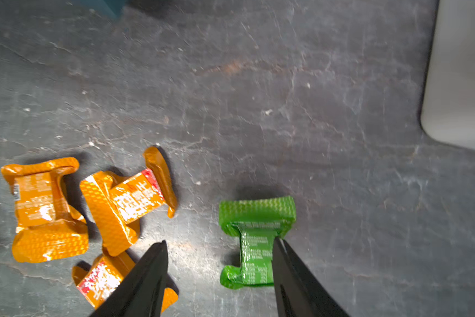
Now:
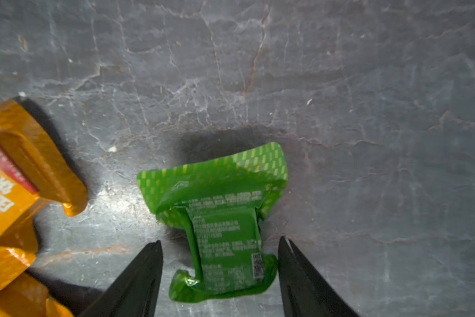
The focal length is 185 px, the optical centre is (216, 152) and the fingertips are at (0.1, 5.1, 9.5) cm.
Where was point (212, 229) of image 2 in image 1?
[252, 240]
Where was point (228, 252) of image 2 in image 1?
[259, 256]
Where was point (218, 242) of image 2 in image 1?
[254, 249]
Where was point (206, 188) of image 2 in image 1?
[249, 216]
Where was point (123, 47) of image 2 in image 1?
[217, 131]
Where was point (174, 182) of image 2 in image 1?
[233, 209]
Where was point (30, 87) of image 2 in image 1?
[163, 141]
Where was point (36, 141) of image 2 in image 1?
[164, 171]
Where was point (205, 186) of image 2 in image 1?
[249, 214]
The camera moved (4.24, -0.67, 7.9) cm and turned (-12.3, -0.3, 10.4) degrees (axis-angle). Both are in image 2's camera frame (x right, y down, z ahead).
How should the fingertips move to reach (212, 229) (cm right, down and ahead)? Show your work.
Match in image 1: (252, 240)
Lens distortion: small
Without the rotation = (252, 240) rotated by (12.3, 0.3, -10.4) degrees = (261, 188)
Disparity in x = 261 - 212 = 49 px
Pixels from centre = 261 - 216 = 45 px
Depth = (focal length * move right - pixels from centre * move ahead) / disparity = (185 * 4.24 - 45 * 7.9) / 49 = (784.4 - 355.5) / 49 = 428.9 / 49 = 8.8 cm
Right of the camera ≈ -0.2 cm
Down from the camera ≈ 3.4 cm
Offset = (right, down, depth) - fingertips = (-0.2, 3.4, 8.8) - (0.1, 5.1, 9.5) = (-0.3, -1.7, -0.7) cm
Would closing now pinch that exact spot? no
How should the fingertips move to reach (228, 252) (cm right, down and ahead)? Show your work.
Match in image 1: (259, 256)
Lens distortion: small, but non-square pixels can throw off triangulation
Depth by eye ≈ 8.9 cm
Right of the camera ≈ 0.5 cm
Down from the camera ≈ 4.5 cm
Offset = (right, down, depth) - fingertips = (0.5, 4.5, 8.9) - (0.1, 5.1, 9.5) = (0.4, -0.6, -0.6) cm
Would closing now pinch that exact spot? yes
